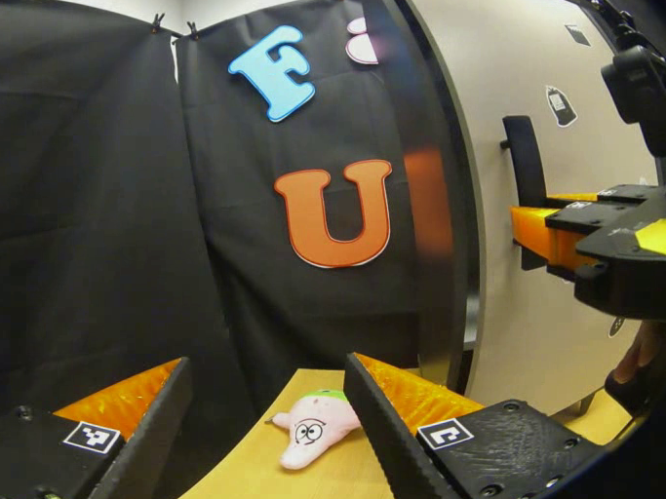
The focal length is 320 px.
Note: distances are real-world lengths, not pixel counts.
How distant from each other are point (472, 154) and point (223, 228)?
78.5cm

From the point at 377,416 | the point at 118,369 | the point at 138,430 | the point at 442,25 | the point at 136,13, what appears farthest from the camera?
the point at 136,13

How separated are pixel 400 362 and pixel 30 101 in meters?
1.305

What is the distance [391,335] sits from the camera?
88.5 centimetres

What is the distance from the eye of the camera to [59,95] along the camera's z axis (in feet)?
1.449

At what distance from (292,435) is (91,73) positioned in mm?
1136

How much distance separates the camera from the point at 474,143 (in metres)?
0.287

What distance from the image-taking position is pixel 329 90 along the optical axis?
0.802 metres

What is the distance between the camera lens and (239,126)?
856 mm

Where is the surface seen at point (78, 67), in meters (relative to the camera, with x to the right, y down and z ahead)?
(-0.647, -0.543, 0.462)

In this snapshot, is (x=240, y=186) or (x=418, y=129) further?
(x=240, y=186)

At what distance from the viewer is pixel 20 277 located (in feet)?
1.390

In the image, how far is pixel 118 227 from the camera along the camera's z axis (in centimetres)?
65.2

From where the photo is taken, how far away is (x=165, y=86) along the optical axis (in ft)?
2.451

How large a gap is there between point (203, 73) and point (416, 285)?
1.032m

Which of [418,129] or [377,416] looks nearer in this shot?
[377,416]

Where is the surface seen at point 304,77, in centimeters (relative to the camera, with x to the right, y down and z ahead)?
(-6.4, -59.0, 80.2)

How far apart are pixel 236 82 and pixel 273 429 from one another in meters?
1.159

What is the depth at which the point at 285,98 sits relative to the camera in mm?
826

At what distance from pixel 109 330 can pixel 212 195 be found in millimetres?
555

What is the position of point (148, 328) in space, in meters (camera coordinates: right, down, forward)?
(-0.496, 0.266, 0.722)

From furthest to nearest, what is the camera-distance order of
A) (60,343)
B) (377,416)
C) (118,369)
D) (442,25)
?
(118,369)
(60,343)
(442,25)
(377,416)

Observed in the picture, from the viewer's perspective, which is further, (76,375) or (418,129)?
(76,375)
